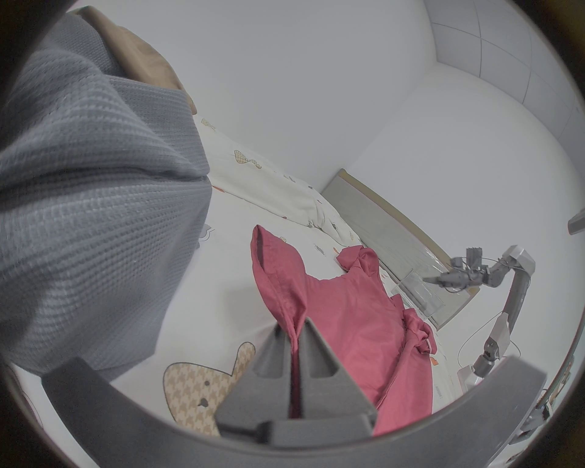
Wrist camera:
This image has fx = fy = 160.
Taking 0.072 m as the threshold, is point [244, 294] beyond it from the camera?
yes
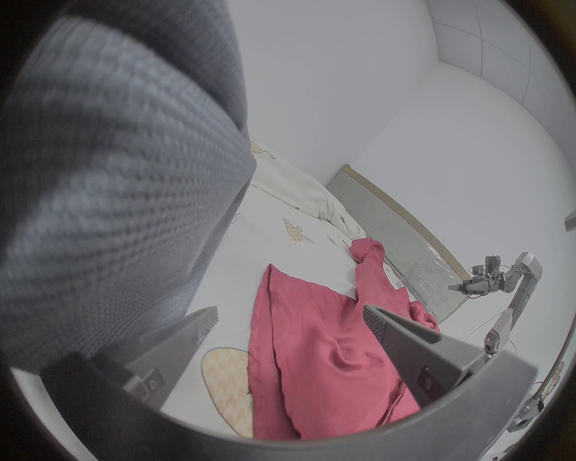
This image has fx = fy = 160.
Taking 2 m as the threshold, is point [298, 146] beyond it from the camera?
no
